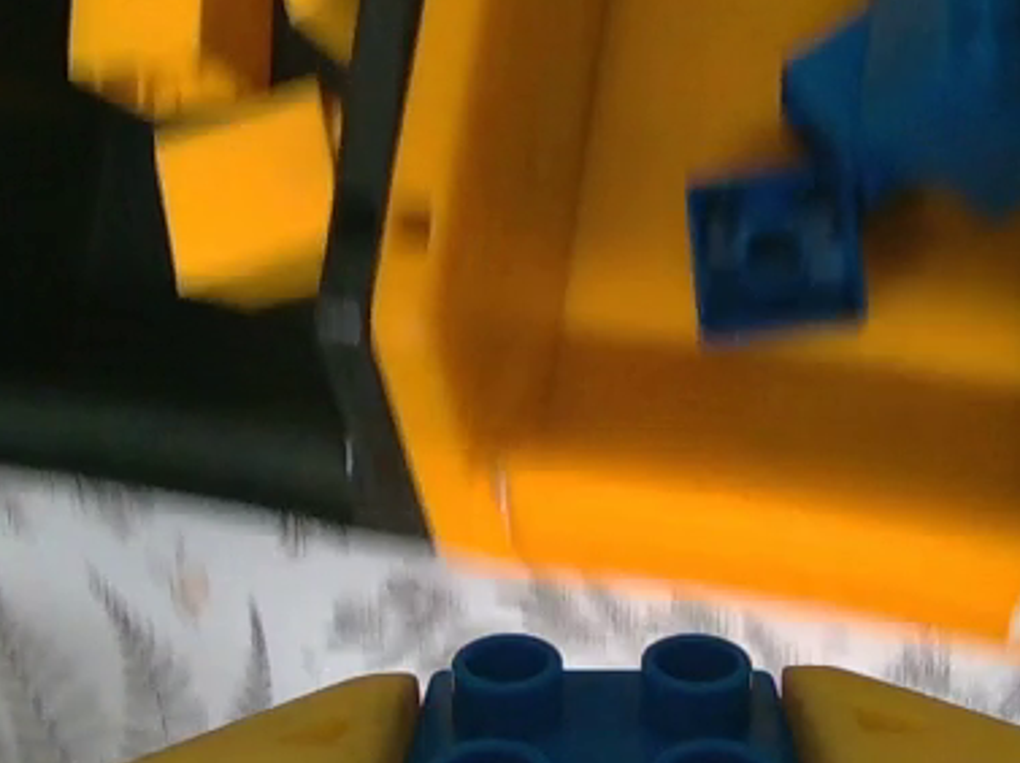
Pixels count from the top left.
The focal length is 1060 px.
Vertical direction in the photo, the blue lego at (777, 252) to the yellow-orange bin at (994, 461): down.
The side of the image the blue lego at (777, 252) must move toward to reach the yellow-orange bin at (994, 461) is the right.
